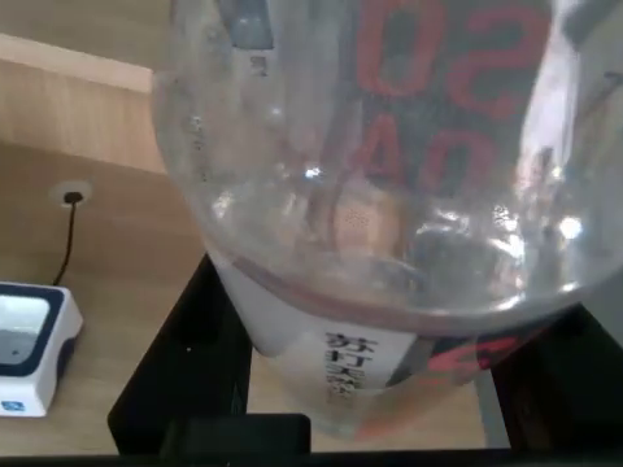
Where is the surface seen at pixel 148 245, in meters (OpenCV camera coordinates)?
(-0.214, 0.016, 0.562)

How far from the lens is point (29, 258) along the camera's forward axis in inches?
20.01

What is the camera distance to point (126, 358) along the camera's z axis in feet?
1.516

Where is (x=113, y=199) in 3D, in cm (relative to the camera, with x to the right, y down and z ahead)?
(-27.5, -4.8, 59.5)

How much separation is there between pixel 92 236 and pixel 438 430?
0.493 metres

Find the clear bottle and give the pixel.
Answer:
(427, 169)

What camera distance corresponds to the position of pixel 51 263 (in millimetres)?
512

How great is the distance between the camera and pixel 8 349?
0.403 meters

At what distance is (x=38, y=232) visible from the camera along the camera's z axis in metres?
0.534

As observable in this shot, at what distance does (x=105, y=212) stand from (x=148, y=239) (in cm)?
7.3

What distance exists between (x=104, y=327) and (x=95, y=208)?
18.2 cm

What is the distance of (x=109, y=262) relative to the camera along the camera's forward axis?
0.532m

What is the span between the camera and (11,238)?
52.0 cm

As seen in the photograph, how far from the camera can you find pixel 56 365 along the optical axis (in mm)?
418

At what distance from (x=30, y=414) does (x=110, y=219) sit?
0.255 m
